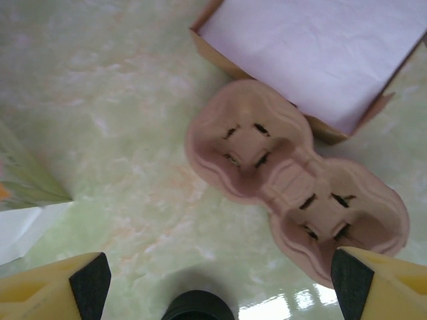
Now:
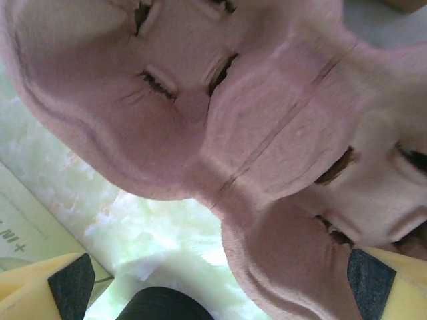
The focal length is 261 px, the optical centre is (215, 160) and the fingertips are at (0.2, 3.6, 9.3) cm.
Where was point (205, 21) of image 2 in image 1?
[257, 138]
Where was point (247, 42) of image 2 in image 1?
[275, 148]
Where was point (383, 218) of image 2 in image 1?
[328, 225]
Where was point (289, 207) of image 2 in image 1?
[290, 218]
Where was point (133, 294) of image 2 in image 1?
[173, 298]
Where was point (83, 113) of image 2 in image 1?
[216, 167]
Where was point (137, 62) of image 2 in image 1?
[224, 149]
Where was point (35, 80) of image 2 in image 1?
[197, 152]
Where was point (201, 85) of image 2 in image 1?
[253, 162]
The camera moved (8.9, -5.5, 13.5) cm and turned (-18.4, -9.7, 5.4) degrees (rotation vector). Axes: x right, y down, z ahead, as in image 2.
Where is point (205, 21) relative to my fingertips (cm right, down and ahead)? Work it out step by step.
Match in image 1: (257, 138)
Lens distortion: small
Without the rotation = (257, 138) rotated by (18.4, 9.7, -5.4) degrees = (303, 38)
Shift in x = 303 − 205 = 98 px
Pixels from centre = 303 − 215 = 88 px
Depth = (focal length × move right − pixels from centre × move ahead) ÷ shift = (261 × 8.9 − 88 × 13.5) ÷ 98 = (2322.9 − 1188) ÷ 98 = 1134.9 ÷ 98 = 11.6 cm
Right of the camera = (x − centre x) × depth ÷ focal length = (205 − 215) × 11.6 ÷ 261 = -0.4 cm
Down from the camera = (y − centre y) × depth ÷ focal length = (21 − 160) × 11.6 ÷ 261 = -6.2 cm
From the fingertips = (right, down, depth) − fingertips = (-0.4, -6.2, 11.6) − (0.2, 3.6, 9.3) = (-0.6, -9.8, 2.3) cm
Between the fingers? no
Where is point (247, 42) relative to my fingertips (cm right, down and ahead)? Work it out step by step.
Match in image 1: (275, 148)
Lens distortion: small
Without the rotation = (275, 148) rotated by (18.4, 9.7, -5.4) degrees = (325, 47)
Shift in x = 325 − 247 = 78 px
Pixels from centre = 325 − 215 = 110 px
Depth = (focal length × move right − pixels from centre × move ahead) ÷ shift = (261 × 8.9 − 110 × 13.5) ÷ 78 = (2322.9 − 1485) ÷ 78 = 837.9 ÷ 78 = 10.7 cm
Right of the camera = (x − centre x) × depth ÷ focal length = (247 − 215) × 10.7 ÷ 261 = 1.3 cm
Down from the camera = (y − centre y) × depth ÷ focal length = (42 − 160) × 10.7 ÷ 261 = -4.8 cm
From the fingertips = (right, down, depth) − fingertips = (1.3, -4.8, 10.7) − (0.2, 3.6, 9.3) = (1.1, -8.4, 1.4) cm
Between the fingers? no
